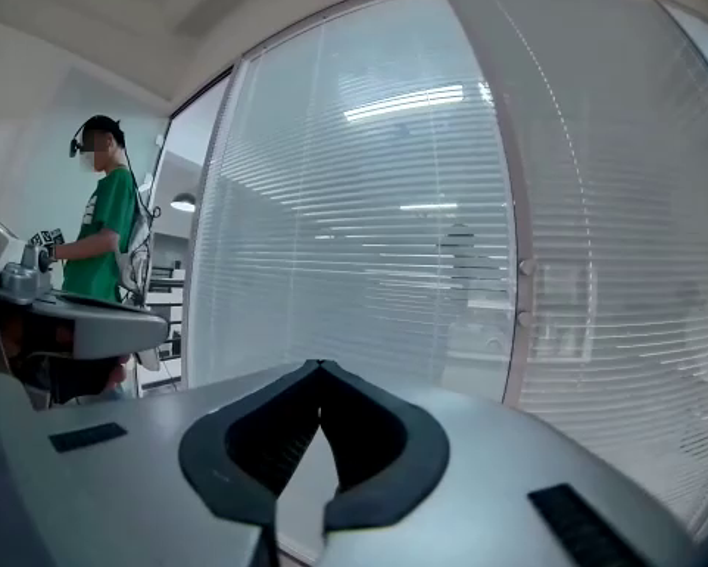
Query: Hey, which is nearer the camera, the surface at 195,77 or the surface at 485,181?
Result: the surface at 485,181
Query: distance from camera to the surface at 374,321?
Result: 48.9 cm
Query: how far away is the surface at 150,69 from the camera in this shot
Result: 82.2 cm
Query: Can you see whether the surface at 367,111 or the surface at 446,130 is farther from the camera?
Result: the surface at 367,111
Query: How much distance separates the camera from the surface at 321,44?
Result: 54.4 cm
